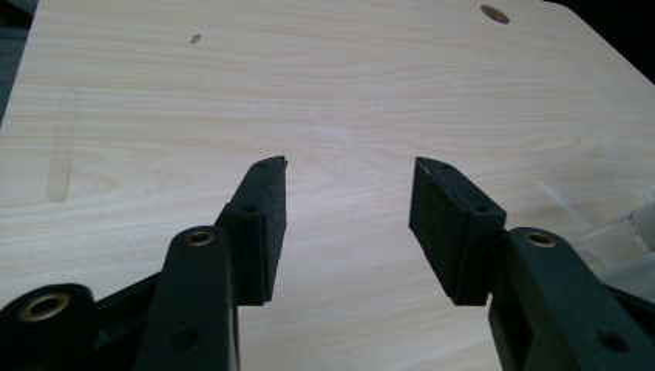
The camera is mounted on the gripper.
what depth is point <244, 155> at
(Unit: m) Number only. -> 0.226
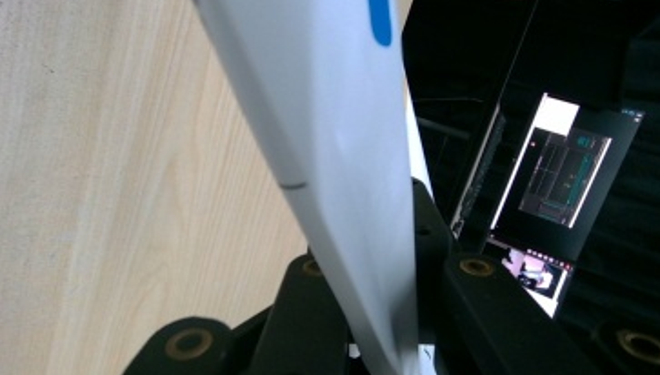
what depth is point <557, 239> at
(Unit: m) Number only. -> 2.039
